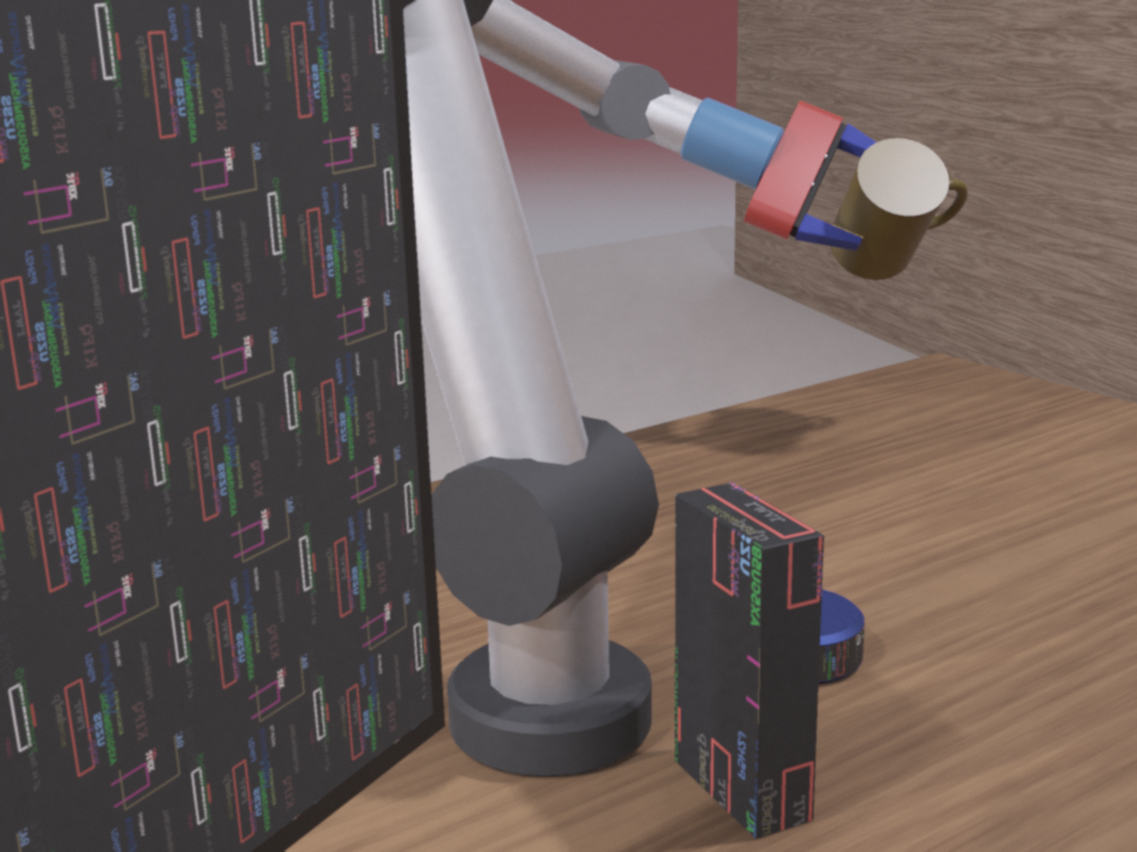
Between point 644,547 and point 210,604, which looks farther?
point 644,547

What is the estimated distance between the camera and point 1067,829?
0.74 meters

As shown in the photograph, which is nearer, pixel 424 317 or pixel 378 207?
pixel 378 207

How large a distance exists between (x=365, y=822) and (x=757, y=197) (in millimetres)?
689

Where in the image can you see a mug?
(893, 206)

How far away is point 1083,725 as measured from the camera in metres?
0.84

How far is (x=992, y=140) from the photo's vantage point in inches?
161.14

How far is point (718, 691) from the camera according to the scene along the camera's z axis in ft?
2.46

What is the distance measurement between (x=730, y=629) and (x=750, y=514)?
0.06 meters

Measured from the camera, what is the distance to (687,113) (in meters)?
1.25

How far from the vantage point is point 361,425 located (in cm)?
53.5

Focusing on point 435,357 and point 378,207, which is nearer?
point 378,207

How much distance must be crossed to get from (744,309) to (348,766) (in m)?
4.85

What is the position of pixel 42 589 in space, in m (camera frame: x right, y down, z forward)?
(-0.158, 0.049, 0.414)

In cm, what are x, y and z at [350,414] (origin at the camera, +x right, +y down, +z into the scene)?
(-8.4, -0.5, 52.8)

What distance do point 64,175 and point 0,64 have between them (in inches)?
1.42

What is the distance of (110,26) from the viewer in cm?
40.6

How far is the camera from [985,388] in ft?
4.94
